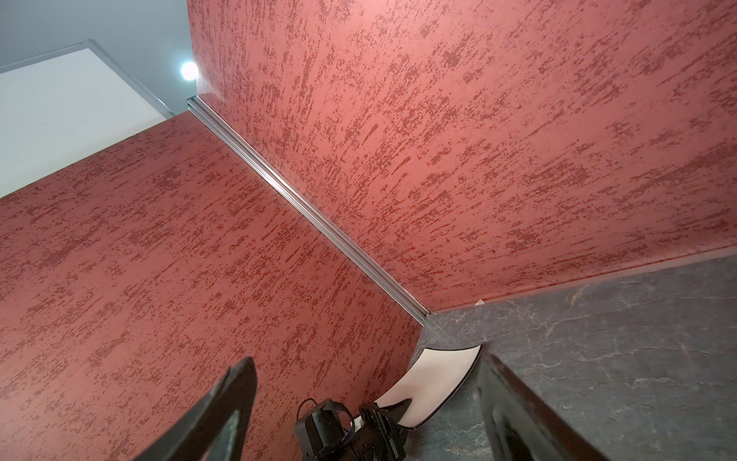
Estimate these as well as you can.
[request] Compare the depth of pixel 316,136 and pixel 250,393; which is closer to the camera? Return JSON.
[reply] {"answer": "pixel 250,393"}
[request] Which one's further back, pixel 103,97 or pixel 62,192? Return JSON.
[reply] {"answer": "pixel 103,97"}
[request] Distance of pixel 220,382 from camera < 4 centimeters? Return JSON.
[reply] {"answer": false}
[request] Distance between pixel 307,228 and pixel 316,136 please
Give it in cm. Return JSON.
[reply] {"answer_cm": 28.7}
